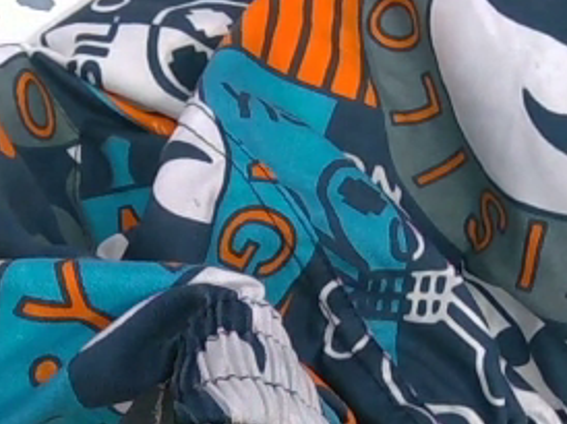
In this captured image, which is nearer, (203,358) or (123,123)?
(203,358)

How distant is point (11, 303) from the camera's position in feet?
0.493

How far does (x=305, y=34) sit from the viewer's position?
0.789 feet

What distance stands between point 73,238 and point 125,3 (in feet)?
0.274

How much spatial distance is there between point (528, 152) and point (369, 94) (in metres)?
0.049

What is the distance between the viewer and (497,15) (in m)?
0.230

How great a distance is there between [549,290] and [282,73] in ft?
0.309

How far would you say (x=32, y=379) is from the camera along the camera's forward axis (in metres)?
0.149

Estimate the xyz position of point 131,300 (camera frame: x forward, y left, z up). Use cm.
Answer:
(15.0, 2.9, -1.7)

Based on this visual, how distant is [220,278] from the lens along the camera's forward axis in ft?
0.486

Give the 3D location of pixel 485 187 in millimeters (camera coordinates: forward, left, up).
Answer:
(230, -56, 7)

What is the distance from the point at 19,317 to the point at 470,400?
120 mm

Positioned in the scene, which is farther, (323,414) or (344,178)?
(344,178)

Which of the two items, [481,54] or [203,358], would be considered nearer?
[203,358]

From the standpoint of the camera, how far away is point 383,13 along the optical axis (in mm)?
246

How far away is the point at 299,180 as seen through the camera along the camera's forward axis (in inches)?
8.54

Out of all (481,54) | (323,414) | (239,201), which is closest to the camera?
(323,414)

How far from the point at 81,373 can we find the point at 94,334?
0.012 m

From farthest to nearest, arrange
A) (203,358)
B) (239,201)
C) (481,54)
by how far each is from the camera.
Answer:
(481,54)
(239,201)
(203,358)

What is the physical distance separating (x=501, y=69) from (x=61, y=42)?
0.126 m

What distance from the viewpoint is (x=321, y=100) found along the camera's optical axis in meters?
0.234

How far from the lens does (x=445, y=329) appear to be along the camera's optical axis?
0.700 ft

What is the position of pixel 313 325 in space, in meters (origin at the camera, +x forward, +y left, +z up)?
(0.207, -0.008, -0.029)
